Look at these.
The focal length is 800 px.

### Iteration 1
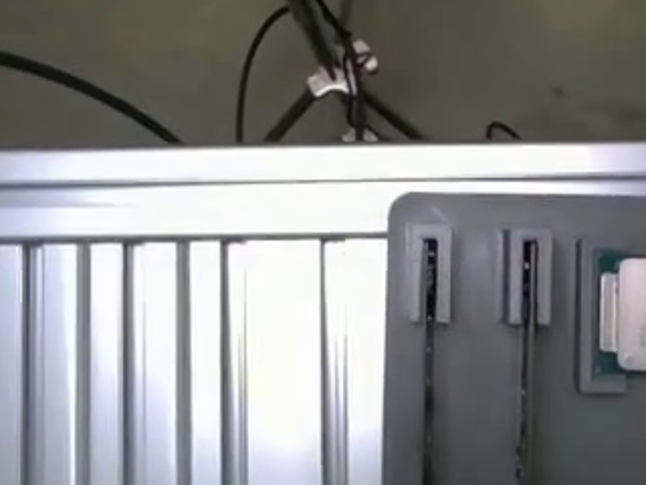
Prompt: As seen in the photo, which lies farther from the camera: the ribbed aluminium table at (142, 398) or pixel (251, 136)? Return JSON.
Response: {"estimate": "pixel (251, 136)"}


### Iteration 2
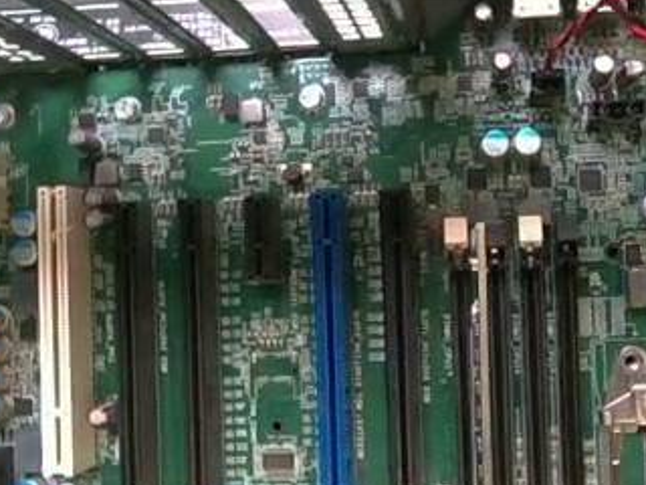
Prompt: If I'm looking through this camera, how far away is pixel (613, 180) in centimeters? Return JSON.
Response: {"estimate_cm": 22.7}

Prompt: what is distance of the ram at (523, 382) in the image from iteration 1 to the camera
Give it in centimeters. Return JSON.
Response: {"estimate_cm": 29.5}

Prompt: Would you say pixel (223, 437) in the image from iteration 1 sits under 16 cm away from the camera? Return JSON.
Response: {"estimate": false}


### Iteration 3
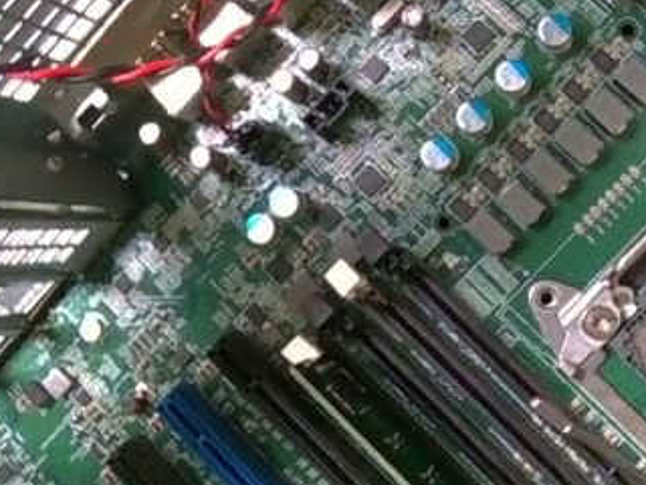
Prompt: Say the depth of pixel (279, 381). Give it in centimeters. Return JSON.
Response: {"estimate_cm": 21.2}

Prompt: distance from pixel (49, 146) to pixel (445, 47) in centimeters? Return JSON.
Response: {"estimate_cm": 10.3}

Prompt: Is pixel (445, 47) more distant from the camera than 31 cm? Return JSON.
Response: {"estimate": false}

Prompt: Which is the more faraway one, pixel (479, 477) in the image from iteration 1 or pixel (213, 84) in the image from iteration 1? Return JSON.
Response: {"estimate": "pixel (213, 84) in the image from iteration 1"}

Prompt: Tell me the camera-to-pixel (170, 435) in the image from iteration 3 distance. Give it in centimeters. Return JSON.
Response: {"estimate_cm": 22.5}

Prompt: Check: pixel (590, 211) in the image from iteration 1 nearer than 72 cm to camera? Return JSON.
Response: {"estimate": true}

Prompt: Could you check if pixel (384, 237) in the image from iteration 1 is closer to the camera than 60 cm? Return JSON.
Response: {"estimate": true}

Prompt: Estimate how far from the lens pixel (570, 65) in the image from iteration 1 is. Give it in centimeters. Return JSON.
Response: {"estimate_cm": 114.1}

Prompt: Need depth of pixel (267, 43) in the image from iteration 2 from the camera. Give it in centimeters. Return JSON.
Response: {"estimate_cm": 23.8}

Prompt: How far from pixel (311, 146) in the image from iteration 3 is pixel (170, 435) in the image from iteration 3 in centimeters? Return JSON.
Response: {"estimate_cm": 8.8}

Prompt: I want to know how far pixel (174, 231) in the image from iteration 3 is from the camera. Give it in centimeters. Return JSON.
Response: {"estimate_cm": 22.4}

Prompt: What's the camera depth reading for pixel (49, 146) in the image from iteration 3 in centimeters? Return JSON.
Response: {"estimate_cm": 20.9}

